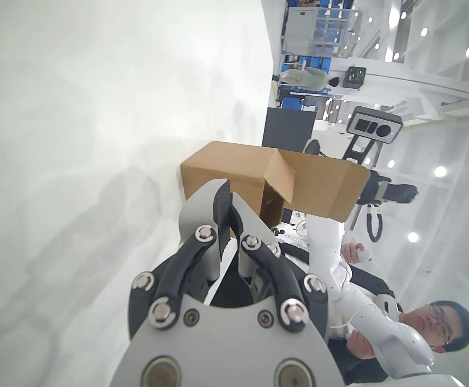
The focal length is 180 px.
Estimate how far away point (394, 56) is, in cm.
465.8
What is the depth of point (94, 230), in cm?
9.4
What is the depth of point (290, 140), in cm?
110.2
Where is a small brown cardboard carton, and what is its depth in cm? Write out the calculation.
Position in the image: (339, 184)
Edges: (181, 172), (355, 202)
Span in pixels = sqrt((355 - 181)^2 + (202 - 172)^2) = 177 px
True span: about 18.8 cm
Depth = focal length * true span / span in pixels = 180 * 18.8 / 177 = 19.1 cm
